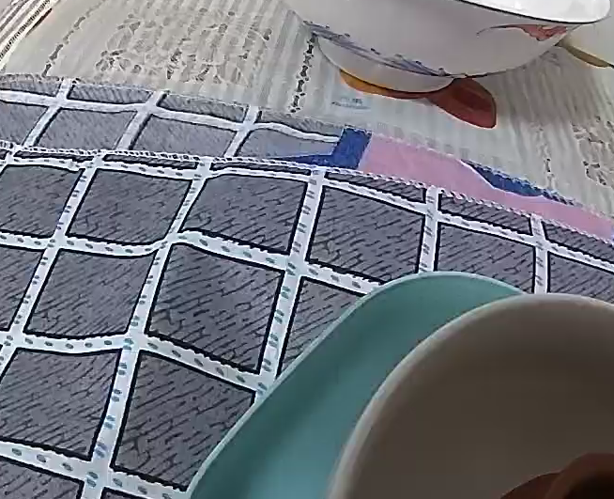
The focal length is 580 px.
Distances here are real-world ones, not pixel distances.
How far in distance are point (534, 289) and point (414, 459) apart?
0.356 feet

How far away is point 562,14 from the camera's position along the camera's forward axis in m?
0.267

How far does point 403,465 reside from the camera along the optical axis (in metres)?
0.110

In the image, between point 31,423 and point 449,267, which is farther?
point 449,267

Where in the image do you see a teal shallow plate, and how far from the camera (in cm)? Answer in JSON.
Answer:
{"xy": [267, 463], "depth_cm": 12.2}

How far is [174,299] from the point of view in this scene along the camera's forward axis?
0.169 meters

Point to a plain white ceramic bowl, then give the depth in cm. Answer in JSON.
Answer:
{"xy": [529, 387], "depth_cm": 12.7}

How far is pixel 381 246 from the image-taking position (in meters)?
0.197

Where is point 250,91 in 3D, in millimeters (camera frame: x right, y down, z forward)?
(-26, -75, 265)

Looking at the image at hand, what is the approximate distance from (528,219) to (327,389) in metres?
0.126

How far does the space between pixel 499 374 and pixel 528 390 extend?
0.034 ft

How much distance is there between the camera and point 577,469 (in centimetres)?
9.6

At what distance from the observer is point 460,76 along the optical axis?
0.255 m

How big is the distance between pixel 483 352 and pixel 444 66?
0.543 ft

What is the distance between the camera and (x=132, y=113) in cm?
23.8

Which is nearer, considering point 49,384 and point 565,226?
point 49,384

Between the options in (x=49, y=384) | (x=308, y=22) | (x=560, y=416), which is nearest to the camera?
(x=560, y=416)

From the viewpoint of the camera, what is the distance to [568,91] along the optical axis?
0.334 meters

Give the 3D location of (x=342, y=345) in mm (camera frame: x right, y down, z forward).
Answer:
(9, 23, 141)
